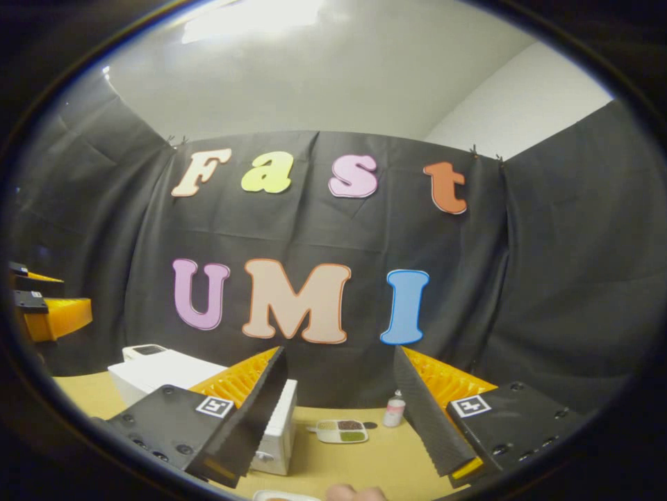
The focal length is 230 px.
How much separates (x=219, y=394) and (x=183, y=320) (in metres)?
0.893

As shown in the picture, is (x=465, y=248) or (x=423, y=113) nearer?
(x=465, y=248)

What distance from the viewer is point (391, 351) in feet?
2.291

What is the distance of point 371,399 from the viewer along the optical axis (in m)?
0.656

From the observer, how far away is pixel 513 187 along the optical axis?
701mm

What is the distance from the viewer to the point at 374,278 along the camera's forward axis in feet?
2.463

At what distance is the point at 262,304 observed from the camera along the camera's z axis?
734mm

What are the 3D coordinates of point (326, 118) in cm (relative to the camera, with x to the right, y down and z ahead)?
(-9.0, -148.4, 185.2)

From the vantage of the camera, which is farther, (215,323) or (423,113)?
(423,113)

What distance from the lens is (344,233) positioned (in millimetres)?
792

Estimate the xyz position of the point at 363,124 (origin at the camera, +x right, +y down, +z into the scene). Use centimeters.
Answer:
(28.7, -143.7, 189.9)

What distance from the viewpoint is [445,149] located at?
0.874m

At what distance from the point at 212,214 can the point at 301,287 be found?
0.507 metres

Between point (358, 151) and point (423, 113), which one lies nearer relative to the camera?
point (358, 151)

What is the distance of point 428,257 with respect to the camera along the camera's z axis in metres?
0.757

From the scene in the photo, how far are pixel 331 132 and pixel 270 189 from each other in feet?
1.503

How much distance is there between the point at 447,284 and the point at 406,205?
37.3cm
